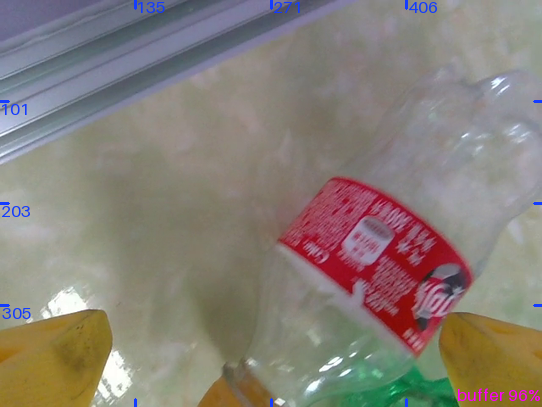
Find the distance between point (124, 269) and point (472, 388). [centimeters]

12.2

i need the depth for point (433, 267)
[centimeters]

9.5

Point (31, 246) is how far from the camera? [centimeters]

12.8

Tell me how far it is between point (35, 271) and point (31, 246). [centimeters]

1.0

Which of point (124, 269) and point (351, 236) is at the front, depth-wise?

point (351, 236)

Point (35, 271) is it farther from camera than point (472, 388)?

Yes.

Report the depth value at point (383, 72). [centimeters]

16.0

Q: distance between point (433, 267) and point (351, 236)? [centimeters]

2.5

